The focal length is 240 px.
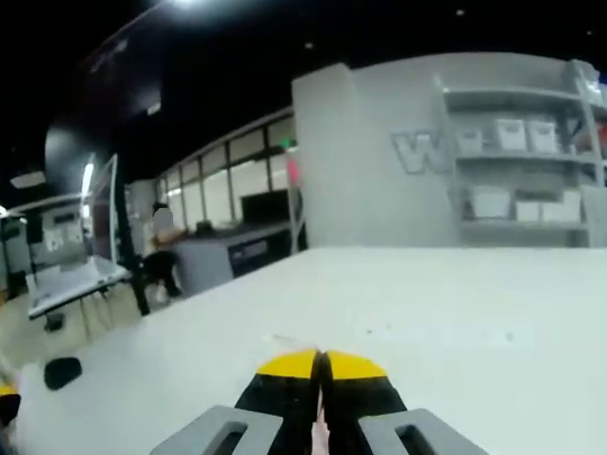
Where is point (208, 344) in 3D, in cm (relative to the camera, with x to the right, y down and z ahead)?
(-16.8, 20.0, 35.4)

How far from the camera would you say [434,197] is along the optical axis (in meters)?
2.167

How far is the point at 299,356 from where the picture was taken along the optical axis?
0.097 meters

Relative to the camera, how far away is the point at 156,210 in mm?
2425

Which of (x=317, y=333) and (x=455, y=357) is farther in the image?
(x=317, y=333)

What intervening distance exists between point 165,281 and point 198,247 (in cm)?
69.9

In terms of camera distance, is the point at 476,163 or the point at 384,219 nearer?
the point at 476,163

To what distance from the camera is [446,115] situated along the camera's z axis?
1474 millimetres

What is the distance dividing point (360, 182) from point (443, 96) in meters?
1.295

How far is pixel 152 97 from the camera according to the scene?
33.4 centimetres

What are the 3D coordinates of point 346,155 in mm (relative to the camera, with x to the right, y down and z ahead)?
(466, -791, 2486)

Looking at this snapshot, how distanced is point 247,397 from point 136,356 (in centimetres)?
39.7

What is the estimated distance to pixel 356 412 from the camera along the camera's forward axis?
55mm

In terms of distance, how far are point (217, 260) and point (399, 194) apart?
6.330ft

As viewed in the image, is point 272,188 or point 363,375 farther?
point 272,188

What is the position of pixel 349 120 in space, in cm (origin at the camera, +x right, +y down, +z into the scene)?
(49.0, -119.0, 241.2)

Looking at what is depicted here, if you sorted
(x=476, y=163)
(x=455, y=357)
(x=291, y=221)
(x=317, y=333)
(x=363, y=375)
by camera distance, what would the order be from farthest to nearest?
(x=291, y=221) > (x=476, y=163) > (x=317, y=333) > (x=455, y=357) > (x=363, y=375)

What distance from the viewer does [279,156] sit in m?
3.521

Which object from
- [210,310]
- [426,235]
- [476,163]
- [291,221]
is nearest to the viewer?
[210,310]

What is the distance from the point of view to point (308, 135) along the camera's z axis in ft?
8.640

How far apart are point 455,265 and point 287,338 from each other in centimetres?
53.5

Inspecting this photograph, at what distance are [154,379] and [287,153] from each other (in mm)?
3372

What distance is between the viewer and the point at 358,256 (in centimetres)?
86.9
